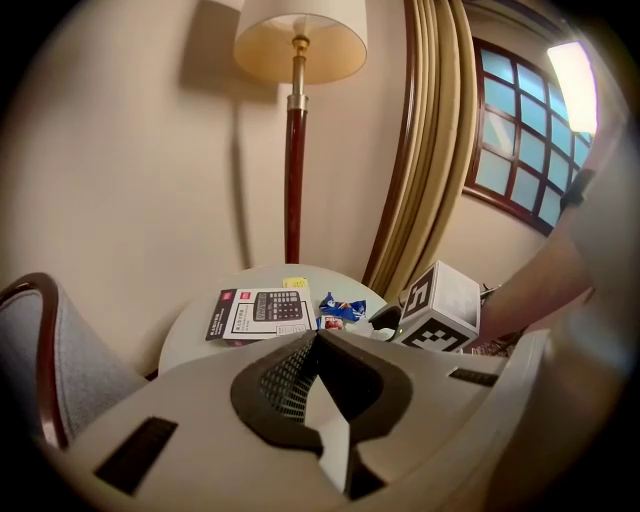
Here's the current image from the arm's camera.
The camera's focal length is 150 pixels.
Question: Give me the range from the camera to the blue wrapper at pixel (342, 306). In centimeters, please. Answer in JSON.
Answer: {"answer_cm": 31}

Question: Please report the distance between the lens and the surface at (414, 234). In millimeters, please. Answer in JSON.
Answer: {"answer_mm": 654}

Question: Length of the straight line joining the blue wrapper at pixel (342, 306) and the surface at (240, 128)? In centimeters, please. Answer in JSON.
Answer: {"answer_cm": 75}

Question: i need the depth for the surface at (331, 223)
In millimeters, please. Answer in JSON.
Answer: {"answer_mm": 835}

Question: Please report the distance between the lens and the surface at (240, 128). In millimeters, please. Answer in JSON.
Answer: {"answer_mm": 479}

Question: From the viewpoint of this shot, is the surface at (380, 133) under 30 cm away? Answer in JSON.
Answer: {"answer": false}

